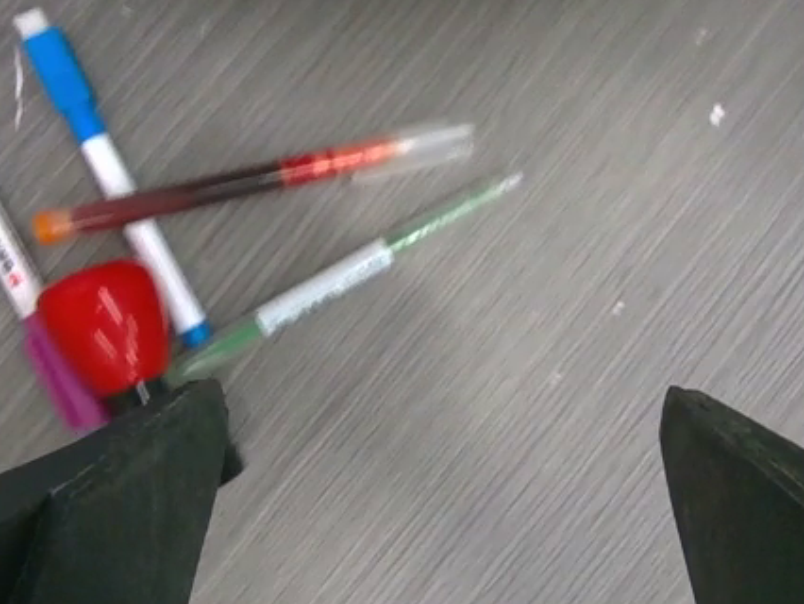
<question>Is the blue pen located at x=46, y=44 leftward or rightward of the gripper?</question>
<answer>left</answer>
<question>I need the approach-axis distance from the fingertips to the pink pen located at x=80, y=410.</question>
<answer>~2.2 inches</answer>
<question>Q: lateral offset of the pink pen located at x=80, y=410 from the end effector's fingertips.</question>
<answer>left 4.5 inches</answer>
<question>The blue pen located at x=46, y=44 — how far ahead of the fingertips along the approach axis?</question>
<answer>~5.5 inches</answer>
